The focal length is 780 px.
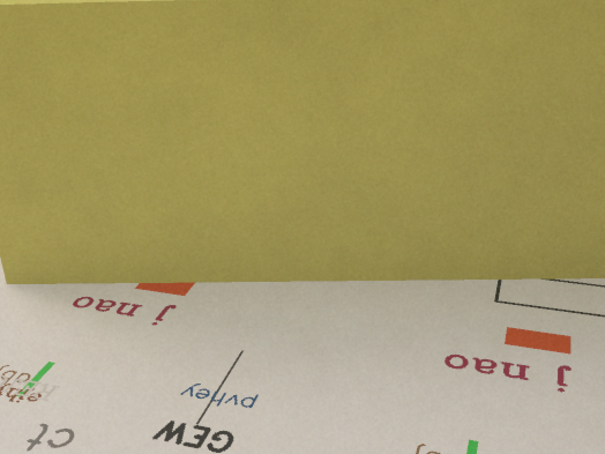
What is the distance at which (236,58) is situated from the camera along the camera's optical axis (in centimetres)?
29.3

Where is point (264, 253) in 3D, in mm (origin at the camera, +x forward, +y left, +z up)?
(332, 16, -11)

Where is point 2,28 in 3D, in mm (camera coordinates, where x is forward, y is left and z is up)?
(291, 111, 74)

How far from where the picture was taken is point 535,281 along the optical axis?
1.089ft

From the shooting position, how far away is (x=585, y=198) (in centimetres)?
31.5

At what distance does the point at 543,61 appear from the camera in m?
0.290

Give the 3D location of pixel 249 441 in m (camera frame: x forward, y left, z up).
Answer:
(0.253, 0.017, -0.069)

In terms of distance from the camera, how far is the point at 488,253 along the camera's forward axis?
0.328 m

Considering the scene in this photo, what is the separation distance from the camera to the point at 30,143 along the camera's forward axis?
12.29 inches

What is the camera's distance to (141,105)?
30.3 cm

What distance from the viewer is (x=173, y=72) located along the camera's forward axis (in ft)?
0.973

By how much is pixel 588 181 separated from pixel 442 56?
8.0 centimetres

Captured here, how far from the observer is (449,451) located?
0.807ft
